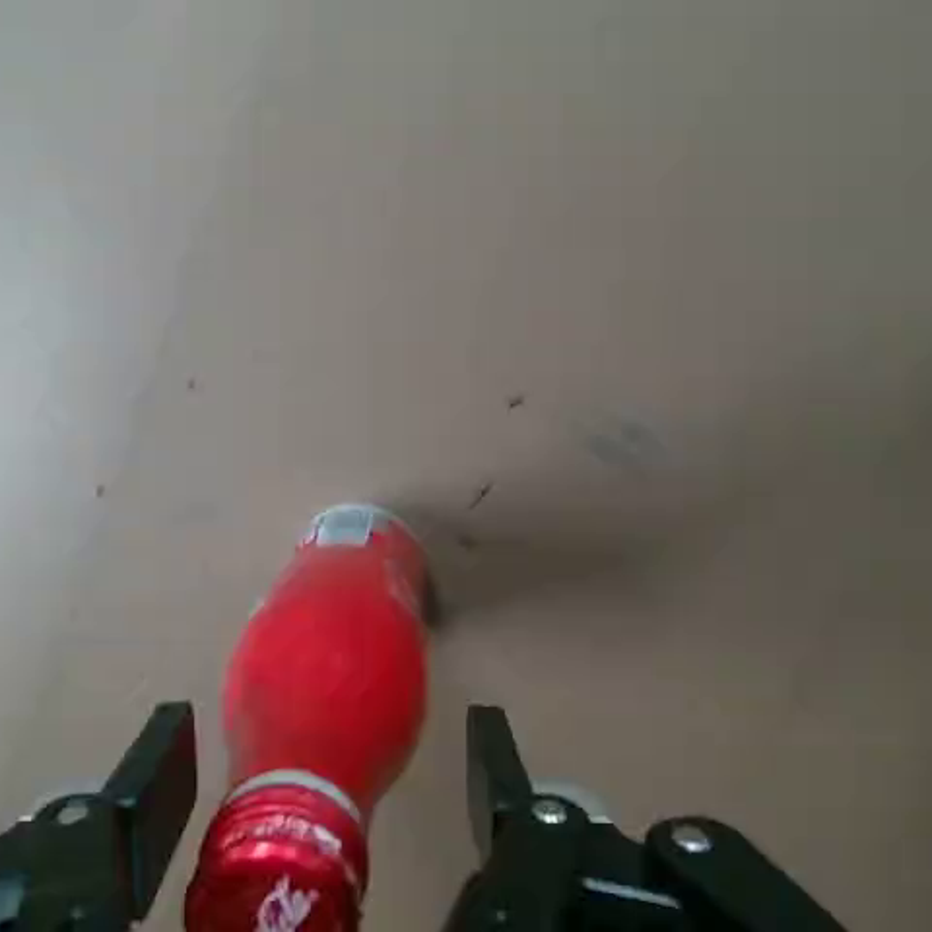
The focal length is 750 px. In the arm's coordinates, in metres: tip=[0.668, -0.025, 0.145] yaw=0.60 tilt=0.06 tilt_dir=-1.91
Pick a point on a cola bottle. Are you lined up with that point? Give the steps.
Cola bottle: at (329, 663)
Spot straight below the gripper: (334, 732)
Error right in the picture ≈ -0.002 m
Error up in the picture ≈ 0.011 m
Picture right, in the arm's axes = (cos(yaw), sin(yaw)) = (cos(0.60), sin(0.60)) = (0.825, 0.565)
Picture up, in the arm's axes = (-sin(yaw), cos(yaw)) = (-0.565, 0.825)
Move = error right × picture right + error up × picture up = -0.002 × (0.825, 0.565) + 0.011 × (-0.565, 0.825) = (-0.008, 0.008) m
New position = tip + move = (0.668, -0.025) + (-0.008, 0.008) = (0.660, -0.017) m
Length of the move = √((-0.008)² + 0.008²) = 0.011 m
Lined up (within 0.02 m)? 0.011 < 0.02, so yes
